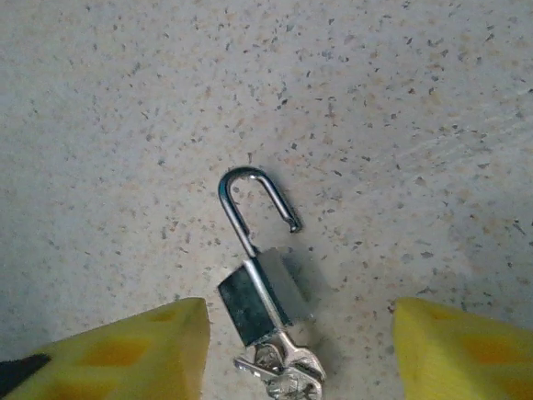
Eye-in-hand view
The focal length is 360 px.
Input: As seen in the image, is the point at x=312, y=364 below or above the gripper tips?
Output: In the image, the point at x=312, y=364 is below the gripper tips.
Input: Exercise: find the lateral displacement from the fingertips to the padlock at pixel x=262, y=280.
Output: Something like 1.3cm left.
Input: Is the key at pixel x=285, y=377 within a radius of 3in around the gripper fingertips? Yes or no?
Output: yes
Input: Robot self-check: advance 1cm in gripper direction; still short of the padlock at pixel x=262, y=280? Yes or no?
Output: yes
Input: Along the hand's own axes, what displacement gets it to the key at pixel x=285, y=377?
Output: You'd move 0.5cm left, 4.9cm down and 1.8cm forward.
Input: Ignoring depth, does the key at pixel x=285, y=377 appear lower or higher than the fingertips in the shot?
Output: The key at pixel x=285, y=377 is lower in the shot.
